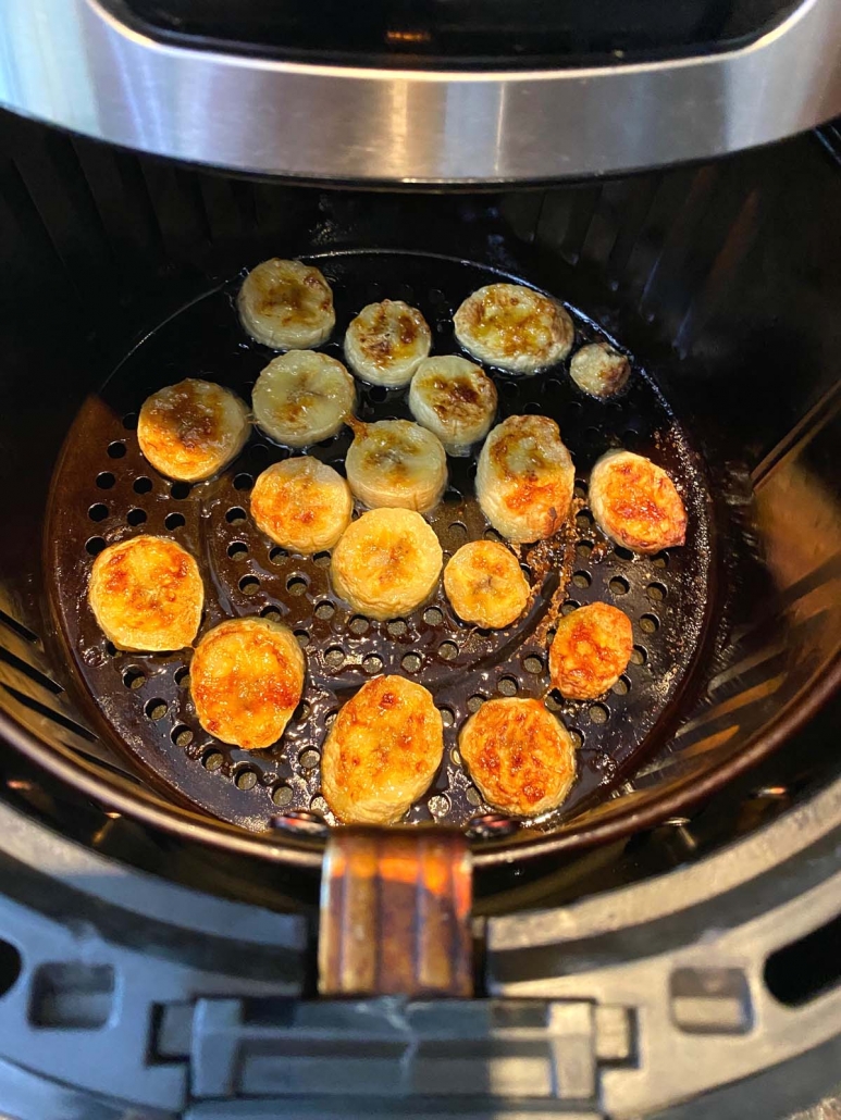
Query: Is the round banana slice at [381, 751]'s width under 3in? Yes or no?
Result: Yes.
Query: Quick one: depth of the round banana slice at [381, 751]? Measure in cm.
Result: That's 26.9cm.
